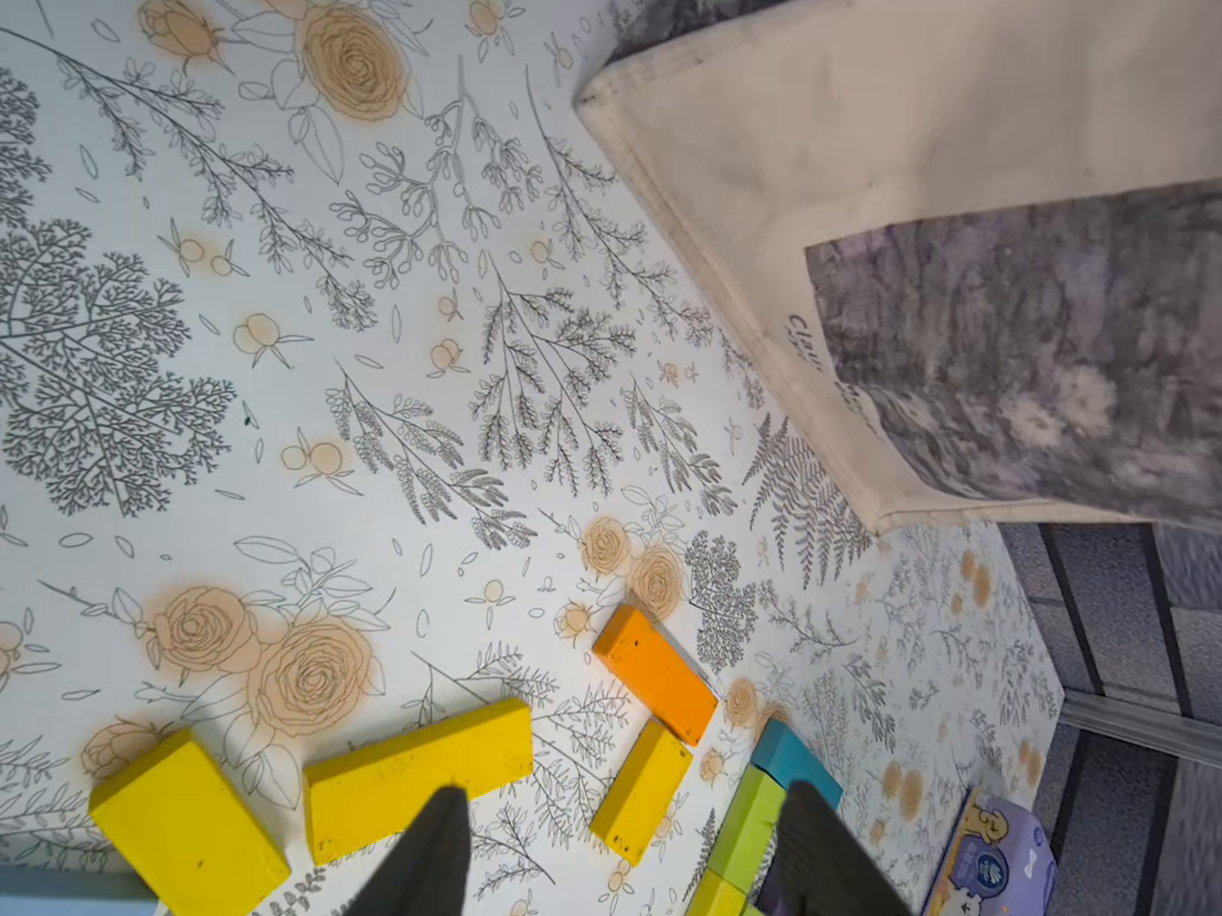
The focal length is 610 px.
In the actual world, the slanted yellow block located at <173, 815> is how far from the orange block located at <633, 648>? Roughly is fine.
19 centimeters

Compute the real length of the slanted yellow block located at <173, 815>. Roughly is fine.
6 centimeters

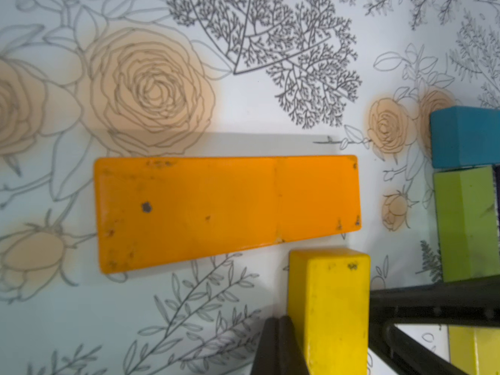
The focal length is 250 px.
In the actual world, the teal block located at <475, 135> is how far from the orange block located at <177, 209>? Roughly is fine.
15 centimeters

Compute the real length of the orange block located at <177, 209>. Roughly is fine.
9 centimeters

